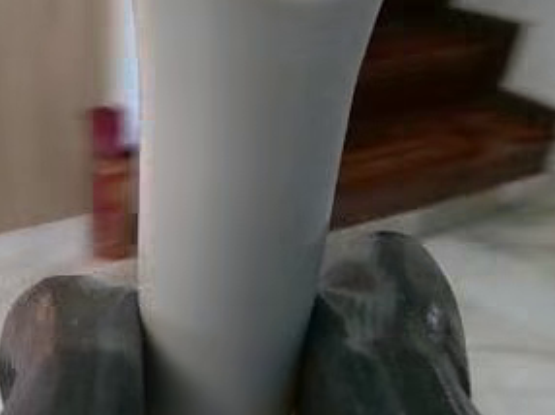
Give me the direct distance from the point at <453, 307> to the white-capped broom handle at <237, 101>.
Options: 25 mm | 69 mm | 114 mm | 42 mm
42 mm
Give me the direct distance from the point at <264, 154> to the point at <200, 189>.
7 mm
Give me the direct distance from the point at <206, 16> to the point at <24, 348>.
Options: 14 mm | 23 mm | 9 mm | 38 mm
38 mm
